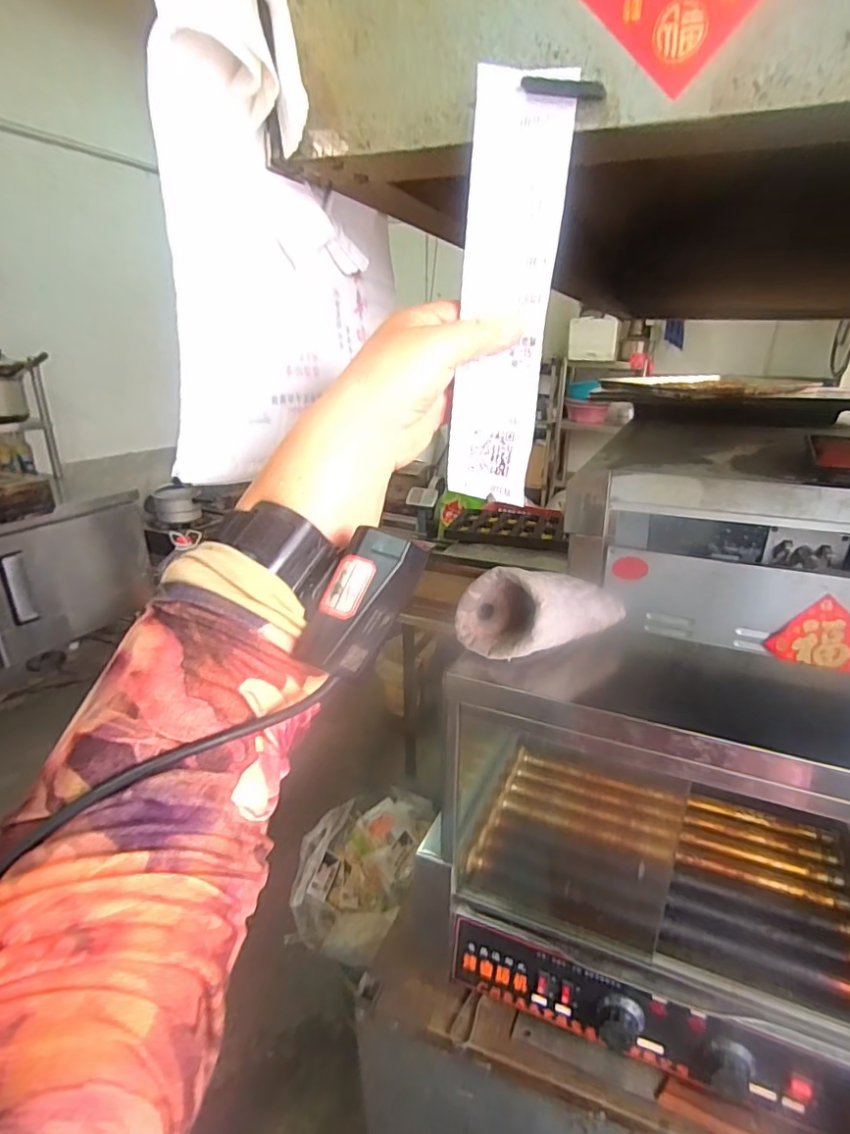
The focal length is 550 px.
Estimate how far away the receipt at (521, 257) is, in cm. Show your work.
Endpoints: (530, 69), (496, 500)
Actual span ≈ 25.6 cm
Apparent span = sqrt((530 - 496)^2 + (500 - 69)^2) = 432 px
Distance = focal length * actual span / apparent span = 550 * 25.6 / 432 = 32.6 cm
